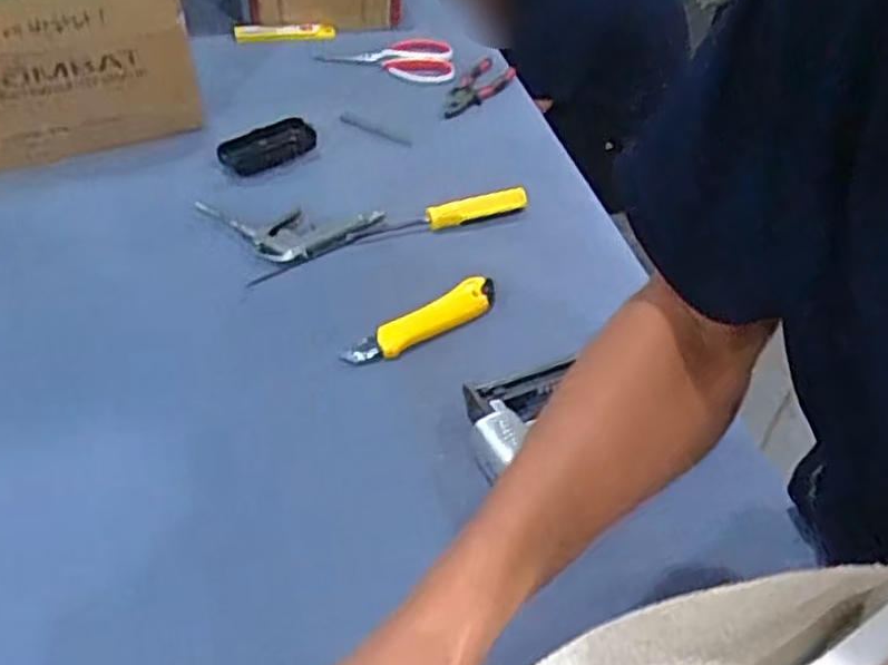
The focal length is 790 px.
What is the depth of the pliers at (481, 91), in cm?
102.0
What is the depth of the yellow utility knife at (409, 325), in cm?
73.0
